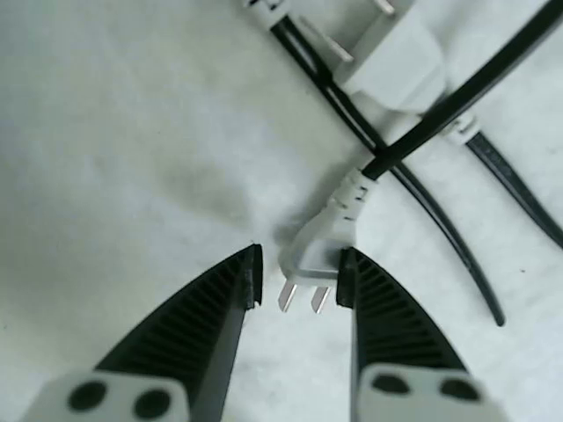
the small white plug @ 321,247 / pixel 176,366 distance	5.6cm
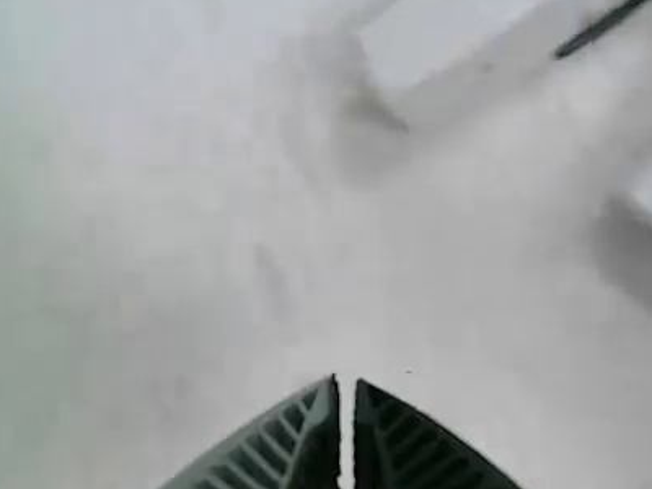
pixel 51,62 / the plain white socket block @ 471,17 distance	12.0cm
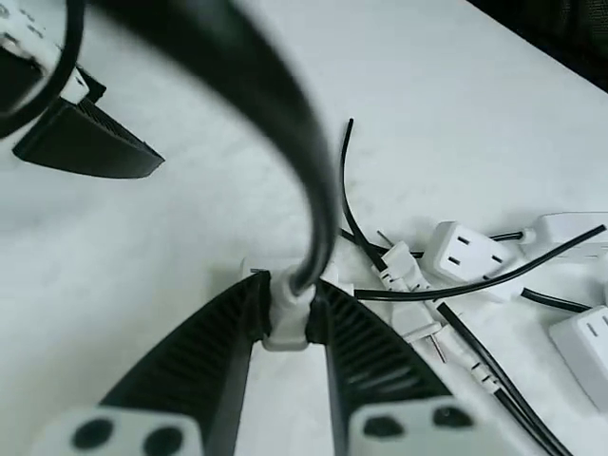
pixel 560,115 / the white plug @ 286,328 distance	31.8cm
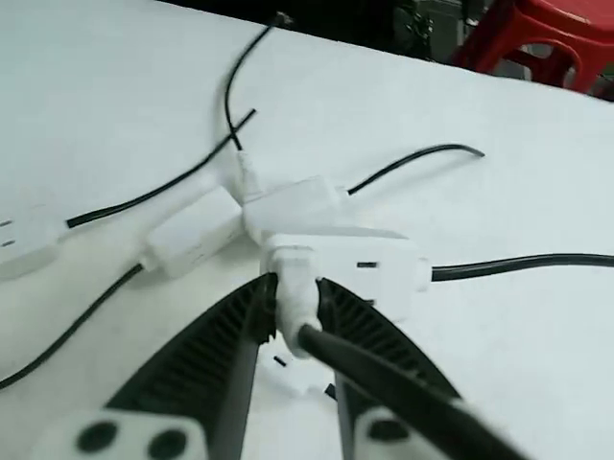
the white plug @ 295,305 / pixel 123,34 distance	28.6cm
